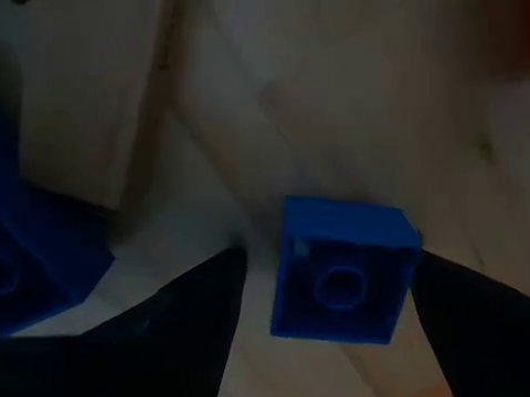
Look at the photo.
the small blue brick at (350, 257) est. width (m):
0.032
